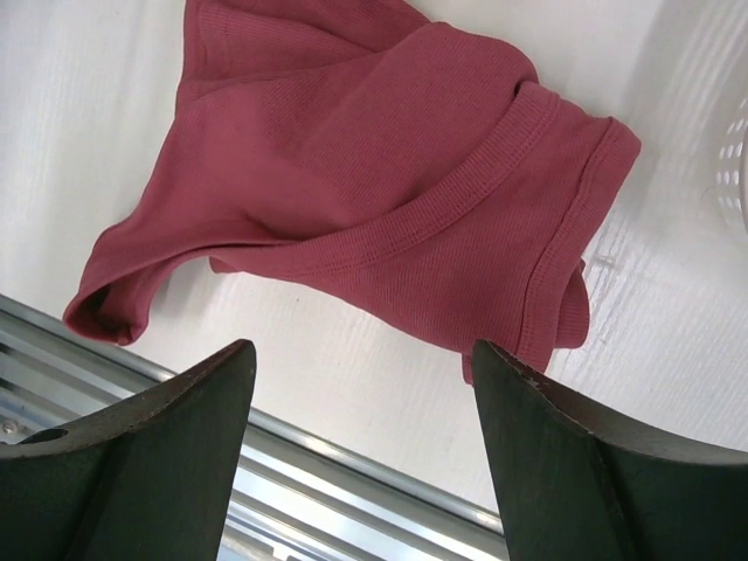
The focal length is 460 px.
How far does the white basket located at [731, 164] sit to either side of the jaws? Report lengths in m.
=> 0.182 metres right
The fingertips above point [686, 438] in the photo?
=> yes
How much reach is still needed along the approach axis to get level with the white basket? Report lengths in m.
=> 0.110 metres
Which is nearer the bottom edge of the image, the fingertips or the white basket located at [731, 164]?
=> the fingertips
